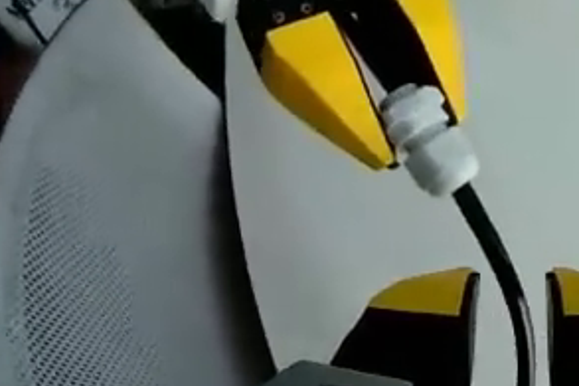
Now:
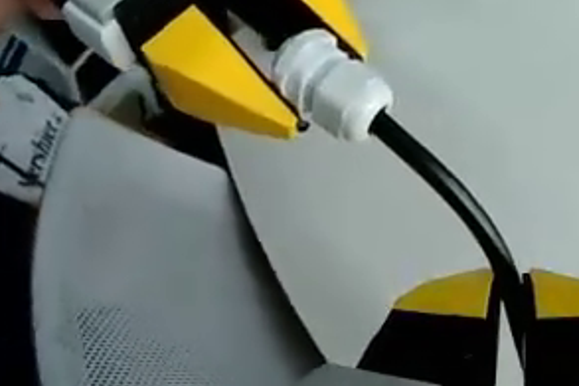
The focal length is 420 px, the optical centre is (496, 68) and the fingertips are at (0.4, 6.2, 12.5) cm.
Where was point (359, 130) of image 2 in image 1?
[445, 192]
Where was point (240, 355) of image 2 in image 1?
[178, 289]
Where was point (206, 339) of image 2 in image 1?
[151, 262]
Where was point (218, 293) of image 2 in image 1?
[172, 219]
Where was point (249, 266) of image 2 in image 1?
[211, 205]
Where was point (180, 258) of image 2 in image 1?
[151, 171]
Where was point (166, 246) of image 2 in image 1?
[141, 154]
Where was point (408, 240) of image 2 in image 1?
[380, 239]
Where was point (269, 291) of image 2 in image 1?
[223, 240]
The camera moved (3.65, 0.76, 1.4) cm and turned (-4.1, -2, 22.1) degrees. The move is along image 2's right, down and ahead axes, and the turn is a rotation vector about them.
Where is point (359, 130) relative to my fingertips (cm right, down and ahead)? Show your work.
Same point in image 1: (445, 192)
Lens distortion: small
Corrected for the turn = (445, 192) rotated by (4.1, 2, -22.1) degrees = (504, 167)
Disparity in x = 504 - 359 = 145 px
Pixels from centre = 504 - 496 = 8 px
Depth = (focal length × move right - pixels from centre × move ahead) / disparity = (420 × 3.65 - 8 × 1.4) / 145 = (1533 - 11.2) / 145 = 1521.8 / 145 = 10.5 cm
Right of the camera ≈ -3.6 cm
Down from the camera ≈ 1.6 cm
From the fingertips = (right, down, depth) - fingertips = (-3.6, 1.6, 10.5) - (0.4, 6.2, 12.5) = (-4.0, -4.6, -2.0) cm
If I closed now, would that point be between the fingertips? no
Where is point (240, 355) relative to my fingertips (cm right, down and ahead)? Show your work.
Same point in image 1: (178, 289)
Lens distortion: too large to triangulate
Estimated depth ≈ 19.0 cm
Right of the camera ≈ -17.0 cm
Down from the camera ≈ 19.0 cm
From the fingertips = (right, down, depth) - fingertips = (-17.0, 19.0, 19.0) - (0.4, 6.2, 12.5) = (-17.4, 12.8, 6.5) cm
If I closed now, would that point be between the fingertips? no
